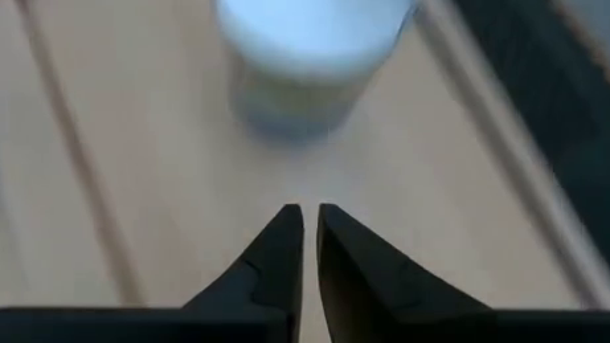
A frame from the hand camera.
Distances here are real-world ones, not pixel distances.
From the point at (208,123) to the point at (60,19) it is 10.2 cm.
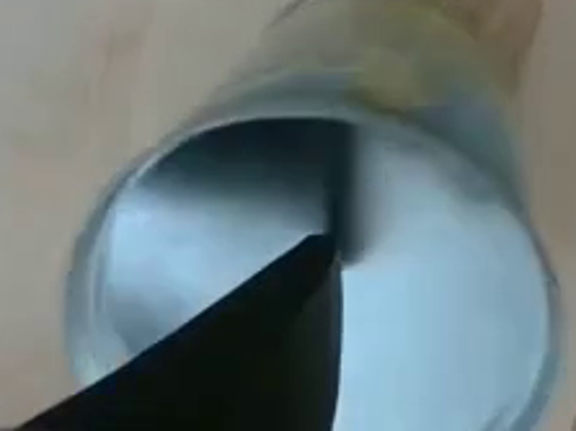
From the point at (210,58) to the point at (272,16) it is 1.9 cm.
